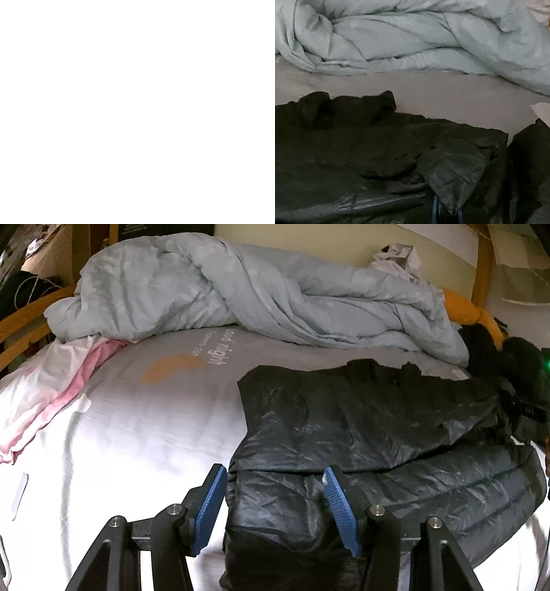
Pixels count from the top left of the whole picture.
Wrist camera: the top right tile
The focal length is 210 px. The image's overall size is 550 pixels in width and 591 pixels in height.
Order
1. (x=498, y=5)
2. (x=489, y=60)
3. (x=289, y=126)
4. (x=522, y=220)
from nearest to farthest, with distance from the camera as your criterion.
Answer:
(x=522, y=220), (x=289, y=126), (x=498, y=5), (x=489, y=60)

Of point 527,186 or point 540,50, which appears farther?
point 540,50

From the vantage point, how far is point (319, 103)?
311 mm

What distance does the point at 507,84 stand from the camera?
498mm

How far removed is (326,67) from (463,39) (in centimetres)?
32.9

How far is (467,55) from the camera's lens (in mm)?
506

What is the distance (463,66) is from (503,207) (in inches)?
15.46

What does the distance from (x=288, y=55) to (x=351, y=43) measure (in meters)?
0.183

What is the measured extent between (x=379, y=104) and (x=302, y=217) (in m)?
0.196

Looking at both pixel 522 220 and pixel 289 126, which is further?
pixel 289 126

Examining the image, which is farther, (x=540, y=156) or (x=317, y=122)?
(x=317, y=122)

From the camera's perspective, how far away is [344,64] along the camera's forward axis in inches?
17.79

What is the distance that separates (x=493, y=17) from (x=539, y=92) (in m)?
0.231

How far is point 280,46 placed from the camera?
0.451 m

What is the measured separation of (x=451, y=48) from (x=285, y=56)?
0.444m

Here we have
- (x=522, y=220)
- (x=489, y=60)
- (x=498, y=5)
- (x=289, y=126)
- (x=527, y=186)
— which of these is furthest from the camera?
(x=489, y=60)

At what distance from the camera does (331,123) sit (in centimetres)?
28.8

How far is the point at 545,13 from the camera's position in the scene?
0.533 m

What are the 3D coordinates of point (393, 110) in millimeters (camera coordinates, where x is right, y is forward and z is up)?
(-29, 320, 3)

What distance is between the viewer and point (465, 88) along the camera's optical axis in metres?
0.457

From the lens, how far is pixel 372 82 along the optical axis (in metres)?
0.443

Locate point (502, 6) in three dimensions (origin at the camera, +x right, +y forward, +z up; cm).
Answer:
(19.5, 40.3, 25.3)

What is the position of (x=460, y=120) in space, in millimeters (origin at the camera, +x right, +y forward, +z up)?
(86, 362, -15)
